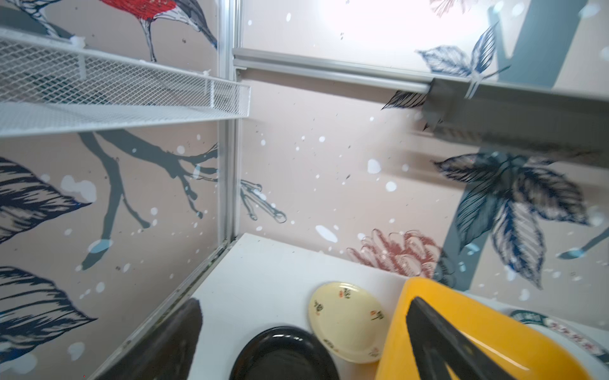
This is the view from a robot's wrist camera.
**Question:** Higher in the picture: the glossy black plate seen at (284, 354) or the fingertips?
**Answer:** The fingertips are higher in the picture.

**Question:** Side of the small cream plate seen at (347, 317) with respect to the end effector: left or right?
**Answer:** For the small cream plate seen at (347, 317), it's right.

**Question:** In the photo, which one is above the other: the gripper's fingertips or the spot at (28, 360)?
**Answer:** The gripper's fingertips appear above the spot at (28, 360) in the photo.

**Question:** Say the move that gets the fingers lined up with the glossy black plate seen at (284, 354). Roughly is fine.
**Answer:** 3 cm to the left and 27 cm down.

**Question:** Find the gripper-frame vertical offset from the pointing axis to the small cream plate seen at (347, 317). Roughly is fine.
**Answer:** The up/down offset of the small cream plate seen at (347, 317) from the tool axis, in the gripper's own frame, is 30 cm down.

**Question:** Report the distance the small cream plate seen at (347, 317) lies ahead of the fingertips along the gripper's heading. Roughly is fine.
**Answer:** Approximately 19 cm.

